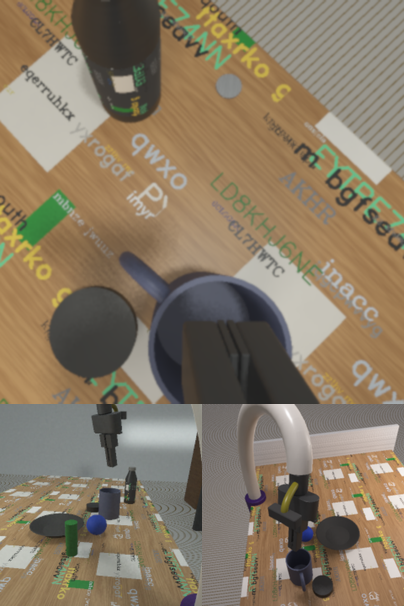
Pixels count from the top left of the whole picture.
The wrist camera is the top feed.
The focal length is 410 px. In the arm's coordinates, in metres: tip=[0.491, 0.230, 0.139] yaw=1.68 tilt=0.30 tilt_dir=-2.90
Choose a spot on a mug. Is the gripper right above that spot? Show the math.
Mug: at (197, 307)
Spot straight below the gripper: (190, 302)
Gap right in the image ≈ 0.006 m
Gap up in the image ≈ -0.004 m
Image right, in the arm's axes = (cos(yaw), sin(yaw)) = (cos(1.68), sin(1.68)) = (-0.109, 0.994)
Image up, in the arm's axes = (-sin(yaw), cos(yaw)) = (-0.994, -0.109)
Move = gap right × image right + gap up × image up = 0.006 × (-0.109, 0.994) + (-0.004) × (-0.994, -0.109) = (0.003, 0.006) m
Target = tip + move = (0.491, 0.230) + (0.003, 0.006) = (0.494, 0.236) m
Distance to move = √(0.003² + 0.006²) = 0.007 m
Lined up (within 0.02 m)? 0.007 < 0.02, so yes
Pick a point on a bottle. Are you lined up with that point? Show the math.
Bottle: at (121, 54)
Spot straight below the gripper: (190, 302)
Gap right in the image ≈ -0.041 m
Gap up in the image ≈ 0.138 m
Image right, in the arm's axes = (cos(yaw), sin(yaw)) = (cos(1.68), sin(1.68)) = (-0.109, 0.994)
Image up, in the arm's axes = (-sin(yaw), cos(yaw)) = (-0.994, -0.109)
Move = gap right × image right + gap up × image up = -0.041 × (-0.109, 0.994) + 0.138 × (-0.994, -0.109) = (-0.133, -0.056) m
Target = tip + move = (0.491, 0.230) + (-0.133, -0.056) = (0.358, 0.174) m
Distance to move = √((-0.133)² + (-0.056)²) = 0.144 m
Lined up (within 0.02 m)? 0.144 ≥ 0.02, so no
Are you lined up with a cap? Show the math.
Cap: at (93, 331)
Spot straight below the gripper: (190, 302)
Gap right in the image ≈ -0.067 m
Gap up in the image ≈ -0.019 m
Image right, in the arm's axes = (cos(yaw), sin(yaw)) = (cos(1.68), sin(1.68)) = (-0.109, 0.994)
Image up, in the arm's axes = (-sin(yaw), cos(yaw)) = (-0.994, -0.109)
Move = gap right × image right + gap up × image up = -0.067 × (-0.109, 0.994) + (-0.019) × (-0.994, -0.109) = (0.026, -0.065) m
Target = tip + move = (0.491, 0.230) + (0.026, -0.065) = (0.517, 0.165) m
Distance to move = √(0.026² + (-0.065)²) = 0.070 m
Lined up (within 0.02 m)? 0.070 ≥ 0.02, so no
